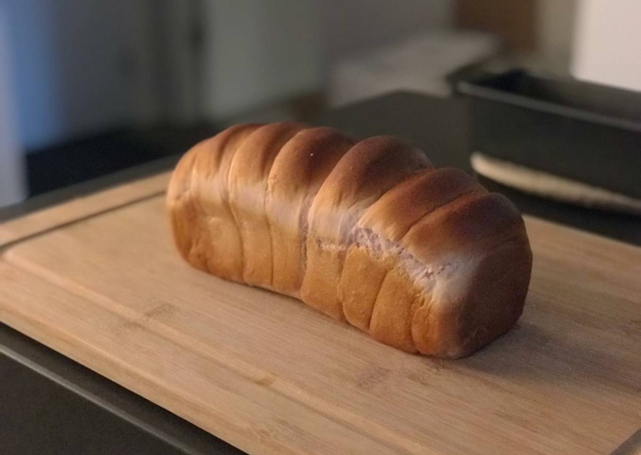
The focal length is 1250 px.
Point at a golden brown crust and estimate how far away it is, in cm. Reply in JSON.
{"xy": [354, 233], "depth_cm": 77.2}
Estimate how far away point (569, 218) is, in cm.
95.2
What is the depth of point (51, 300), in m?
0.833
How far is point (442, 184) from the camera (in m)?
0.759
